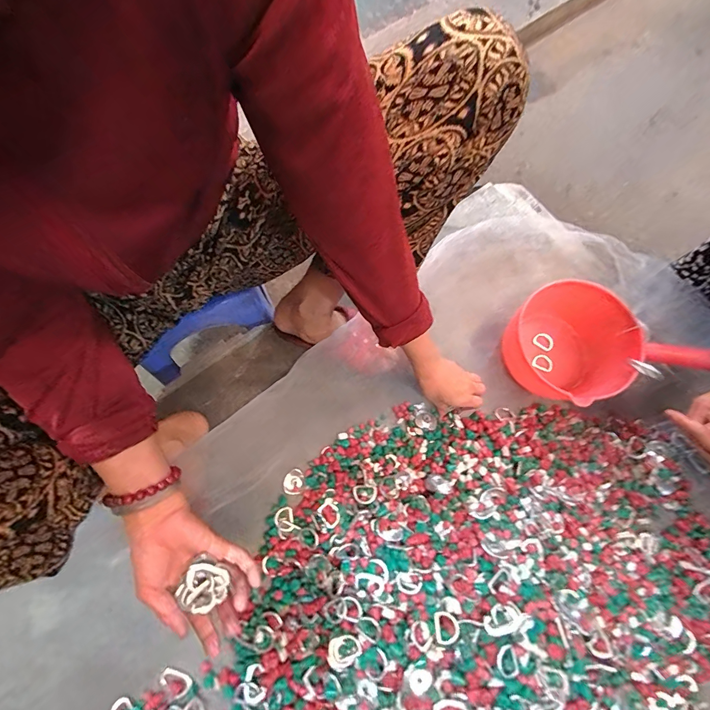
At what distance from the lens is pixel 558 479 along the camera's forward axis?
535mm

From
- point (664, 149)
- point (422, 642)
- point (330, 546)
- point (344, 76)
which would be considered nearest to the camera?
point (344, 76)

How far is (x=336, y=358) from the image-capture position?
1.813ft

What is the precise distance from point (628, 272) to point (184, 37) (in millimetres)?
758

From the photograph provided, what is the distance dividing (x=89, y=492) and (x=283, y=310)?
32.9 cm

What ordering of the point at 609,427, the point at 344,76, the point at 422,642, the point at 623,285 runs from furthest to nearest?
the point at 623,285 > the point at 609,427 > the point at 422,642 > the point at 344,76

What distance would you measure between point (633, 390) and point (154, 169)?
74.0 centimetres

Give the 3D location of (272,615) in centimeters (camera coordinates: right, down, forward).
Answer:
(-11.2, 35.6, 49.4)

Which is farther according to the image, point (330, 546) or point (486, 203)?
point (486, 203)

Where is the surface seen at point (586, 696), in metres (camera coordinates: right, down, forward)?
(0.276, 0.408, 0.434)

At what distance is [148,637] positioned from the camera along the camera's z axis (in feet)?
1.555

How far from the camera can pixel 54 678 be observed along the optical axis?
17.38 inches

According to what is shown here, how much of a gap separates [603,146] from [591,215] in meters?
0.391

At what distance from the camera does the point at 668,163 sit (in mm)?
1096

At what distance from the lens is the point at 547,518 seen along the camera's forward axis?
50.6cm

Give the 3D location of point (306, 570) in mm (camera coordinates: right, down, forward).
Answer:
(-69, 303, 510)

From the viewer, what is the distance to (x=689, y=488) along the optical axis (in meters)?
0.575

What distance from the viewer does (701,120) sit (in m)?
1.144

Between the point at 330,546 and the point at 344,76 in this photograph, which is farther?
the point at 330,546

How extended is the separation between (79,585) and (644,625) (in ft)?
2.462

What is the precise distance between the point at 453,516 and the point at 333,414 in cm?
22.6

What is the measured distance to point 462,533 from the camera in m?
0.493
